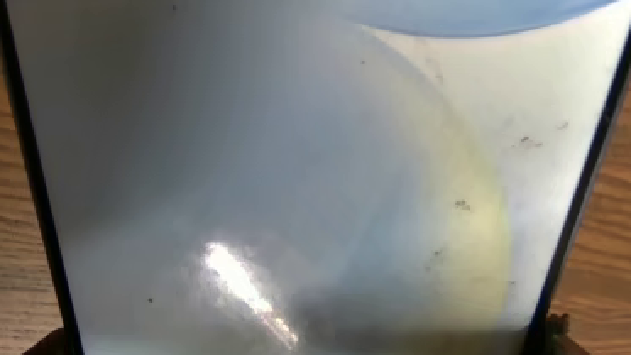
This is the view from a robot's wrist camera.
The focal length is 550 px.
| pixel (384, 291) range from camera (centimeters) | 7.9 |
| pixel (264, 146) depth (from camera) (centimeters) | 6.8 |
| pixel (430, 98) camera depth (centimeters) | 6.6 |
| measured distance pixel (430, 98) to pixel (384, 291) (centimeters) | 2.9 |
